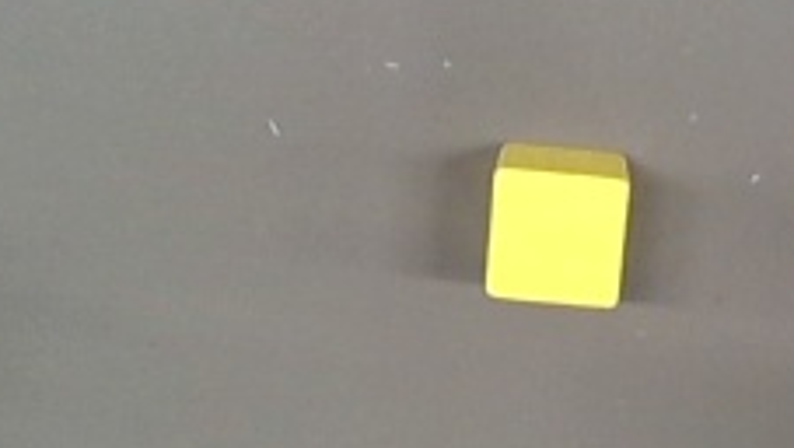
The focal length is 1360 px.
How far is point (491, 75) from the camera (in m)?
0.534
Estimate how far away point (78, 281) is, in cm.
55.3
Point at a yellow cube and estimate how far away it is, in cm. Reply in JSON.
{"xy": [561, 225], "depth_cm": 50.1}
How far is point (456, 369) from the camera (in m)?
0.560
